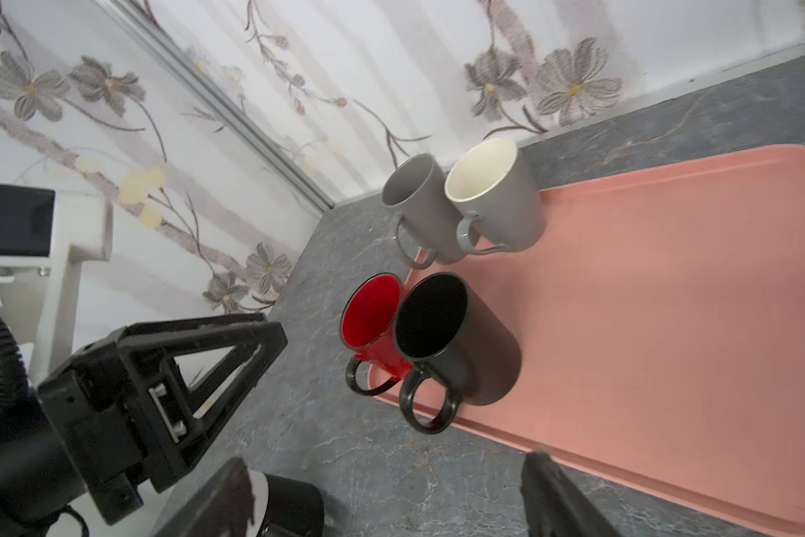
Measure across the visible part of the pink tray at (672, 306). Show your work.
Real size ≈ 27.1 cm
Opposite edges: (616, 175), (651, 493)
Size in the image = √((651 - 616)² + (493 - 175)²) = 320 px
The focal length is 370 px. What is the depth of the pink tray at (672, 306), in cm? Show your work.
Distance = focal length · real size / size in the image = 370 · 27.1 / 320 = 31.3 cm
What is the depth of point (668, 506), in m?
0.231
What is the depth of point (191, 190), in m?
0.738
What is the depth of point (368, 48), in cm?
56.2
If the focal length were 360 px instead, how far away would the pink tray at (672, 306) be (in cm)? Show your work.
Distance = focal length · real size / size in the image = 360 · 27.1 / 320 = 30.5 cm
